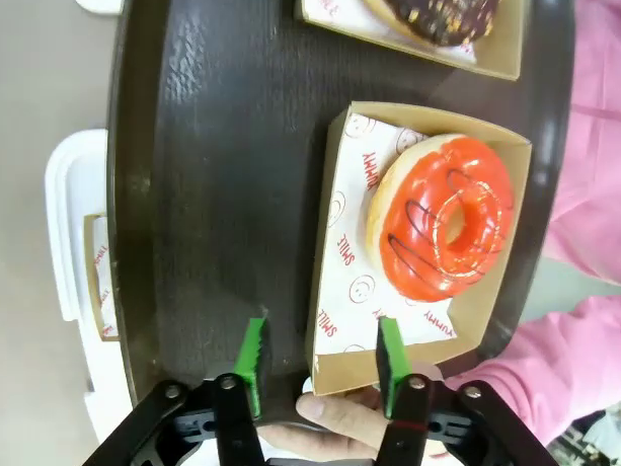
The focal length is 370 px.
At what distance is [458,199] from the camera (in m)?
0.161

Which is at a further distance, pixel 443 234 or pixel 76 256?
pixel 76 256

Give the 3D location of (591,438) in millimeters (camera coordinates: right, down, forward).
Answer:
(2880, 2101, 2515)

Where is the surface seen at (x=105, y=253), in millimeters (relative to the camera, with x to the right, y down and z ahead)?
(-192, 19, 308)

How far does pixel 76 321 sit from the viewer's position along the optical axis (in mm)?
328

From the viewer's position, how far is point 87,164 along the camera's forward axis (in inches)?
10.97

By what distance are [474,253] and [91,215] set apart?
0.306 meters

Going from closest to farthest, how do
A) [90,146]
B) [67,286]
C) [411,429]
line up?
1. [411,429]
2. [90,146]
3. [67,286]

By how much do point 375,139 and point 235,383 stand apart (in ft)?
0.383

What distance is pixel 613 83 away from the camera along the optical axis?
0.279m

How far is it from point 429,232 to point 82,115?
30.7cm

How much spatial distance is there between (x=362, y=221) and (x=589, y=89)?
357mm

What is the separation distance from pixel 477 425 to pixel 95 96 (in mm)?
358

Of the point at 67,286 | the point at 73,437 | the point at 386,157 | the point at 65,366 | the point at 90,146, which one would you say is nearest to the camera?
the point at 386,157

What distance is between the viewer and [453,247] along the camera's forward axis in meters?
0.175

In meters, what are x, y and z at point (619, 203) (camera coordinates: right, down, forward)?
(0.347, -0.035, 0.306)

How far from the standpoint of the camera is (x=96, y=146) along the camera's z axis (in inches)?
10.72

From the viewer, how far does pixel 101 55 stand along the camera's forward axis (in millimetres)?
269

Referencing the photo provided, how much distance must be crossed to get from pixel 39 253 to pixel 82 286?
59 millimetres

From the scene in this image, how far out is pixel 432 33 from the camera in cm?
14.7

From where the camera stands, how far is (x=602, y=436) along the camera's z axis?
95.12 inches
